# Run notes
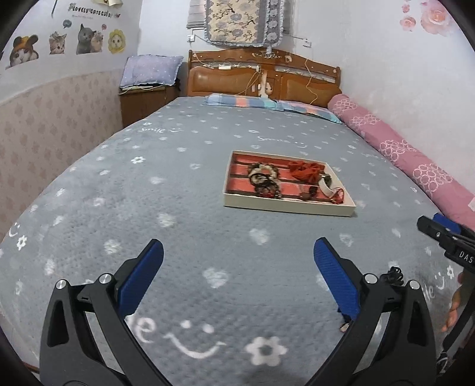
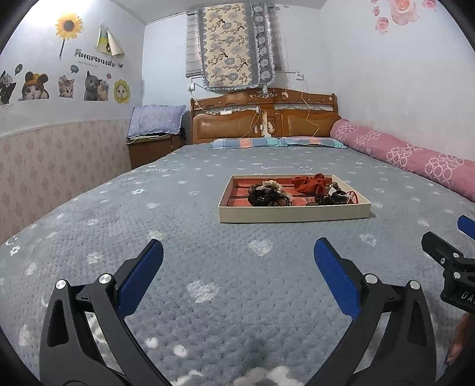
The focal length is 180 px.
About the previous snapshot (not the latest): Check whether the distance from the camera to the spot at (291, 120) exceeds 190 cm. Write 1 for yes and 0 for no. 0
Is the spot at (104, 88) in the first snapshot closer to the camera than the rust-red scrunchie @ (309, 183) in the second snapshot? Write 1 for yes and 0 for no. 0
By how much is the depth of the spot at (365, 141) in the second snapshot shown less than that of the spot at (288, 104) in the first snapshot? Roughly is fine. 35 cm
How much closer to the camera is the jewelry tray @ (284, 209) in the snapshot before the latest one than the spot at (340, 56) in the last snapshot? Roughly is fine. 107 cm
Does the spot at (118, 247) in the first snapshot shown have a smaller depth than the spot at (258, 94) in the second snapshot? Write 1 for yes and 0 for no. 1
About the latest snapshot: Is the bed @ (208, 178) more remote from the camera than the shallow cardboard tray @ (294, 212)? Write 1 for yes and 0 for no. 1
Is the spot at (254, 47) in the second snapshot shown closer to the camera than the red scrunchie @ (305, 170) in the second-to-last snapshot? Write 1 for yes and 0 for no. 0
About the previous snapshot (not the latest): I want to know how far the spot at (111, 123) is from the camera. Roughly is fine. 152 cm
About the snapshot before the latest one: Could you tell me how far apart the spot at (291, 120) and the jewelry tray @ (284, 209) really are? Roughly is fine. 108 cm
